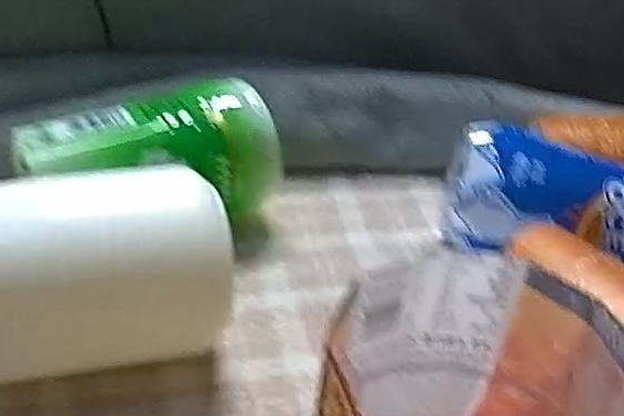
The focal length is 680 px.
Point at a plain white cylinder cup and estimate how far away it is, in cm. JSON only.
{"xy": [81, 269], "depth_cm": 21.0}
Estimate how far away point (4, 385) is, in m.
0.241
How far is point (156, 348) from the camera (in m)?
0.238
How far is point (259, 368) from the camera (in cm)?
26.6
